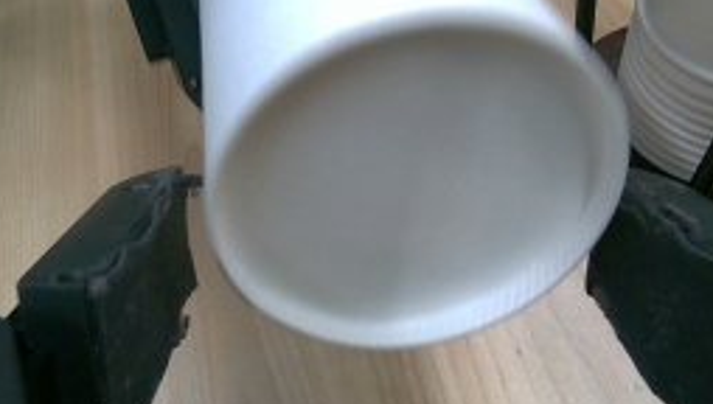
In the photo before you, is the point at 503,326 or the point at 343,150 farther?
the point at 503,326

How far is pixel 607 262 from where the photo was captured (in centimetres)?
9.3

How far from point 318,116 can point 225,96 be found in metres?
0.012

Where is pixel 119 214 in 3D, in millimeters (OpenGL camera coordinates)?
(-32, -2, -81)

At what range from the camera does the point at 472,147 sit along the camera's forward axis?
81 millimetres

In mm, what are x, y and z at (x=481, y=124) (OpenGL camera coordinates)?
(16, 10, -78)

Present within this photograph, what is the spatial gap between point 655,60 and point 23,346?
19.4 centimetres

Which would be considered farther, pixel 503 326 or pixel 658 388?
pixel 503 326

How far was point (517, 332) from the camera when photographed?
0.212 meters

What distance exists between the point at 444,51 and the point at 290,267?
0.037 metres

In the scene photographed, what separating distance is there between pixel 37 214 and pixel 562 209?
25.8cm

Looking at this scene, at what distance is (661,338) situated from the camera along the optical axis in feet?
0.267

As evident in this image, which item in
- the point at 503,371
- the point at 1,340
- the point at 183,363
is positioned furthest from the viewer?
the point at 183,363

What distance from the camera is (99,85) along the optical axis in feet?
1.041

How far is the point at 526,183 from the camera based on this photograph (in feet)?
0.280

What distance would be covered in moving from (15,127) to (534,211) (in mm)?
305

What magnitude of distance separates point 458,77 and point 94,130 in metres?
0.269

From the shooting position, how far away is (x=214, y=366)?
224 mm

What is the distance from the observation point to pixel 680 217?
0.080 metres

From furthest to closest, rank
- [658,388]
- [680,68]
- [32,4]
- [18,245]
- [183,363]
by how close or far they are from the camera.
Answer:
[32,4], [18,245], [183,363], [680,68], [658,388]

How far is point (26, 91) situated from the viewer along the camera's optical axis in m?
0.325

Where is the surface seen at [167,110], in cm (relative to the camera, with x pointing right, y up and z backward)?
(-9.4, 4.5, -29.8)

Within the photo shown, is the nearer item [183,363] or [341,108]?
[341,108]
